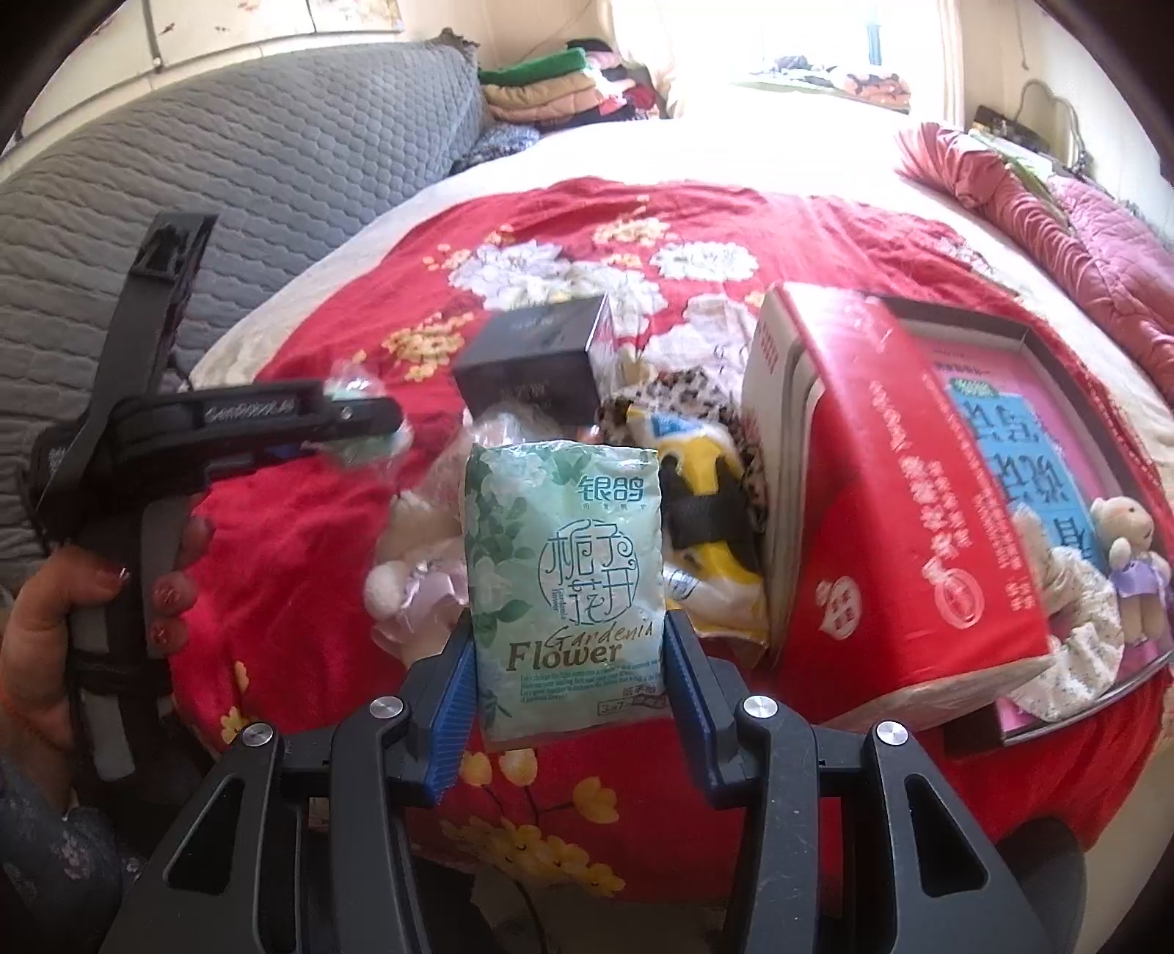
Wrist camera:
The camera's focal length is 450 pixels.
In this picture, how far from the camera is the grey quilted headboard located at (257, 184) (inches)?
20.3 inches
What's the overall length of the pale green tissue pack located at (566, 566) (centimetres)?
7.2 centimetres
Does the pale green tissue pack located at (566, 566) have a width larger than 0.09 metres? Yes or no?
No
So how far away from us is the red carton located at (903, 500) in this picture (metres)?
0.101 metres
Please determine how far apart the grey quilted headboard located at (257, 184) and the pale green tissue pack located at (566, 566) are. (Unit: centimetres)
93.6 centimetres
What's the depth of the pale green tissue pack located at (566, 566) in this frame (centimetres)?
10.4 centimetres
